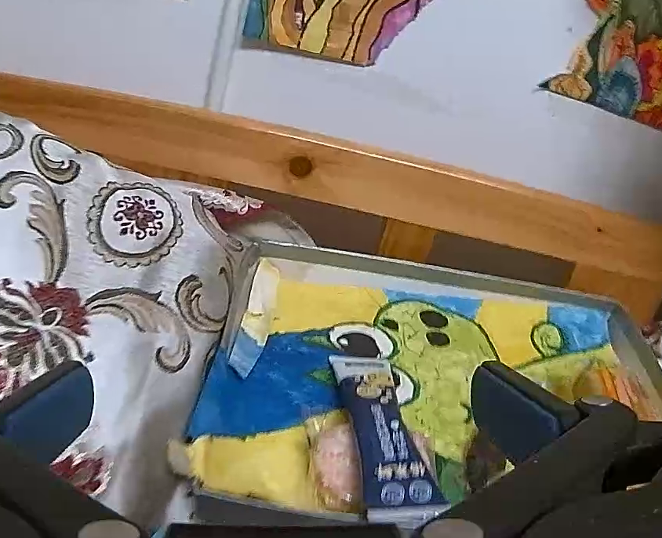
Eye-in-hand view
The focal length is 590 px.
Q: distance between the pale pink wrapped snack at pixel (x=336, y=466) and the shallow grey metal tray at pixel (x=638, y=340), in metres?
approximately 0.314m

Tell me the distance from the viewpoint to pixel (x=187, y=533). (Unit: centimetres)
approximately 6.2cm

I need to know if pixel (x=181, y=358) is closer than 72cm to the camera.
yes

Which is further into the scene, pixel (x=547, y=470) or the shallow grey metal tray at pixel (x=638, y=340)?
the shallow grey metal tray at pixel (x=638, y=340)

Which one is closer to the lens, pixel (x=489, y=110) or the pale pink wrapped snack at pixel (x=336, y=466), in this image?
the pale pink wrapped snack at pixel (x=336, y=466)

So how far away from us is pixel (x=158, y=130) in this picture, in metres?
approximately 0.478m

